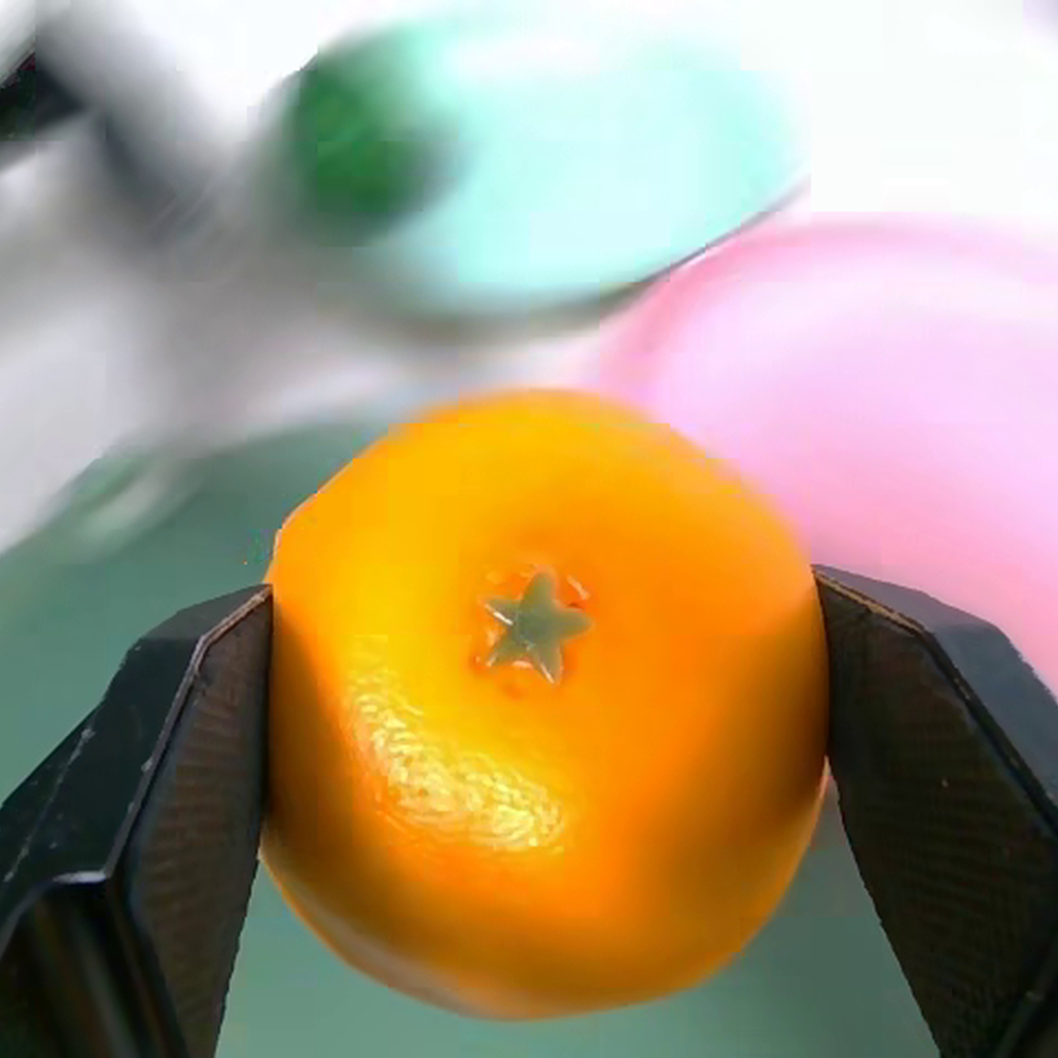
- Quick check: width of the orange?
- roughly 57 millimetres
- what depth is the orange at
- roughly 81 millimetres
